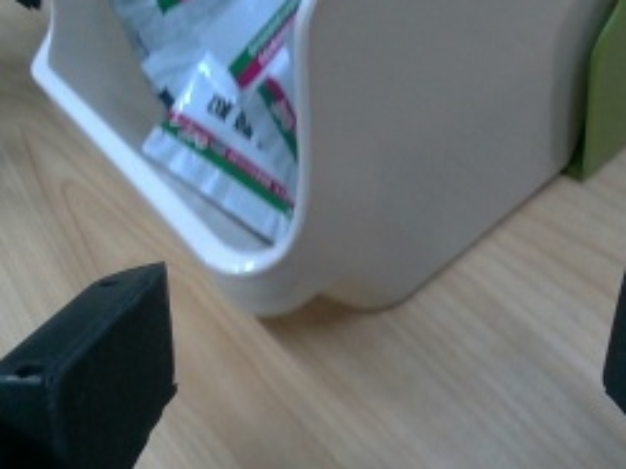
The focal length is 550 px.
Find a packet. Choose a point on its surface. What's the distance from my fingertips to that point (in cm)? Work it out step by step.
Where the fingertips would meet: pixel (377, 303), depth ≈ 11.2 cm
Packet: pixel (224, 150), depth ≈ 16.0 cm
Forward = object depth - fingertip depth = 16.0 - 11.2 = 4.8 cm
Right of the fingertips ≈ -4.1 cm
Down from the fingertips ≈ -4.1 cm
Distance = √(forward² + right² + down²) = √(4.8² + (-4.1)² + (-4.1)²) = 7.5 cm
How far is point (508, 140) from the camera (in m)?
0.161
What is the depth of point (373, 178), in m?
0.123
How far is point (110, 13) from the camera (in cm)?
18.6
